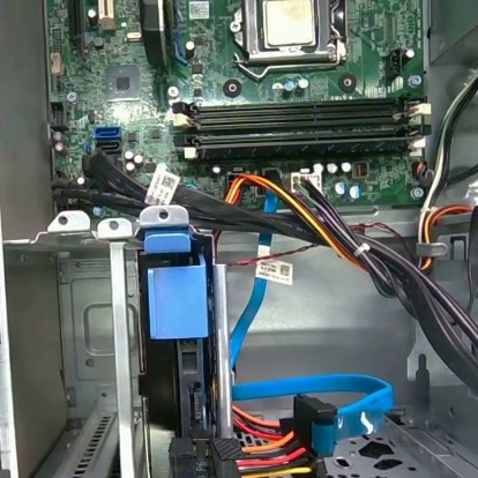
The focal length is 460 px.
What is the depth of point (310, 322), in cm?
32.3
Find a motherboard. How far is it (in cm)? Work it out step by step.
Position in the image: (213, 89)
Opposite edges: (51, 103), (425, 103)
Size in pixels = 425 - 51 = 374 px
Actual size ≈ 23.7 cm
Distance = focal length · actual size / size in pixels = 460 · 23.7 / 374 = 29.1 cm
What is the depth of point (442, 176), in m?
0.293
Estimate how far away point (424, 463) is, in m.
0.252
